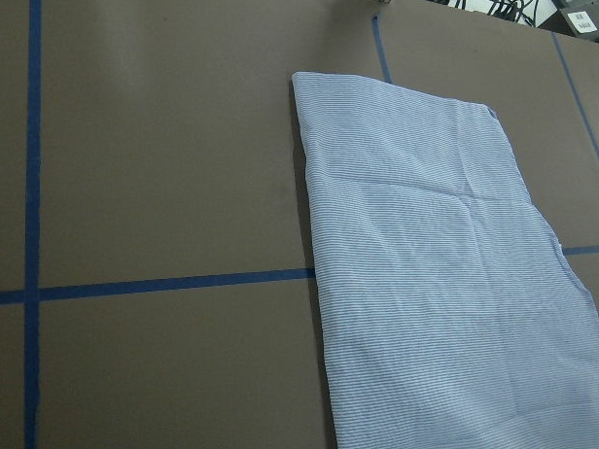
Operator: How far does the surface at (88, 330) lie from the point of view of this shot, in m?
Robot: Roughly 0.349 metres from the viewpoint.
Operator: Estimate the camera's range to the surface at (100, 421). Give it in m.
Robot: 0.333 metres or so.
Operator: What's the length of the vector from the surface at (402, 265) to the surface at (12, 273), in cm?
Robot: Straight line: 35.8 centimetres.
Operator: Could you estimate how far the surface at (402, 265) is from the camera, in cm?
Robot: Looks like 48.6 centimetres.
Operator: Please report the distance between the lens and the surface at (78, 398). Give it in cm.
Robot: I'd estimate 33.2 centimetres.
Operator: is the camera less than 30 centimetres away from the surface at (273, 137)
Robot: no
